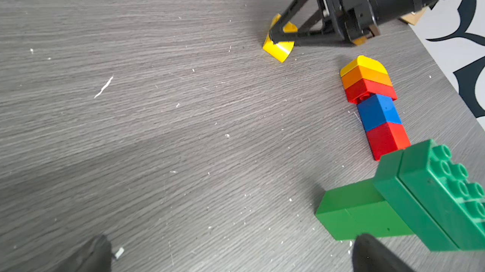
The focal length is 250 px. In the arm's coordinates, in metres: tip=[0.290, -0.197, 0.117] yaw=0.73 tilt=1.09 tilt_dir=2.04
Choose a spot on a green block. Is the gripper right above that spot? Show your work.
Green block: pixel (355, 211)
Spot straight below the gripper: (163, 263)
Gap right in the image ≈ 0.142 m
Gap up in the image ≈ 0.034 m
Image right, in the arm's axes = (cos(yaw), sin(yaw)) = (cos(0.73), sin(0.73)) = (0.745, 0.667)
Image up, in the arm's axes = (-sin(yaw), cos(yaw)) = (-0.667, 0.745)
Move = gap right · image right + gap up · image up = 0.142 · (0.745, 0.667) + 0.034 · (-0.667, 0.745) = (0.083, 0.120) m
New position = tip + move = (0.290, -0.197) + (0.083, 0.120) = (0.373, -0.077) m
Distance to move = √(0.083² + 0.120²) = 0.146 m
Lined up (within 0.02 m)? 0.146 ≥ 0.02, so no
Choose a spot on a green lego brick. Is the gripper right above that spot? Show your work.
Green lego brick: pixel (436, 178)
Spot straight below the gripper: (163, 263)
Gap right in the image ≈ 0.137 m
Gap up in the image ≈ 0.041 m
Image right, in the arm's axes = (cos(yaw), sin(yaw)) = (cos(0.73), sin(0.73)) = (0.745, 0.667)
Image up, in the arm's axes = (-sin(yaw), cos(yaw)) = (-0.667, 0.745)
Move = gap right · image right + gap up · image up = 0.137 · (0.745, 0.667) + 0.041 · (-0.667, 0.745) = (0.075, 0.122) m
New position = tip + move = (0.290, -0.197) + (0.075, 0.122) = (0.365, -0.075) m
Distance to move = √(0.075² + 0.122²) = 0.143 m
Lined up (within 0.02 m)? 0.143 ≥ 0.02, so no
